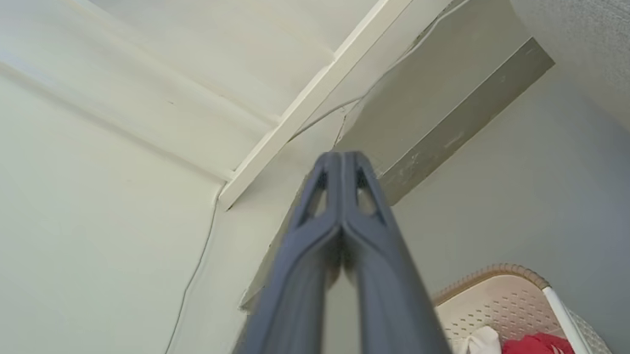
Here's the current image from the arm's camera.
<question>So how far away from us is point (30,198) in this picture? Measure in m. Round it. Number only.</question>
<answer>0.85</answer>
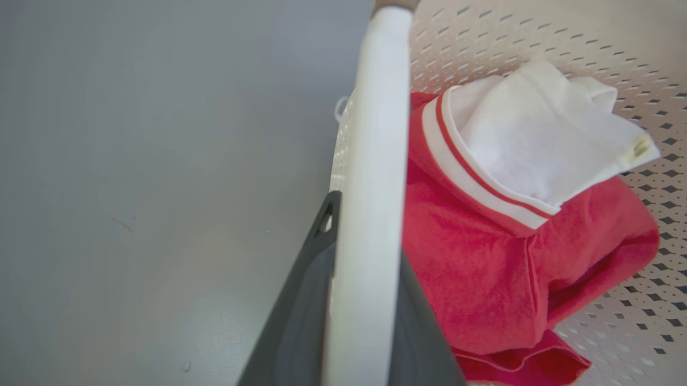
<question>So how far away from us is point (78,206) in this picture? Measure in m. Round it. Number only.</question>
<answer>0.15</answer>
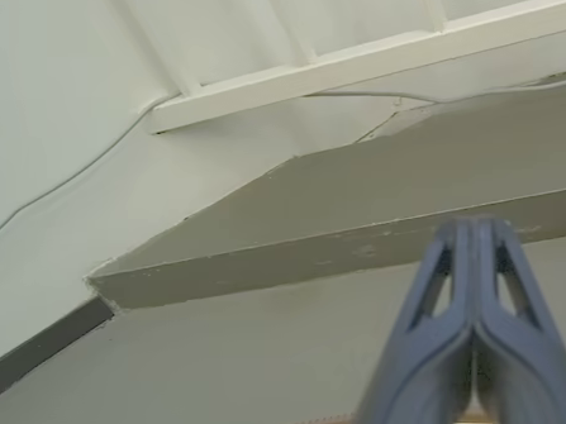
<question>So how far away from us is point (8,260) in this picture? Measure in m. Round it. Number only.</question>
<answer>0.99</answer>
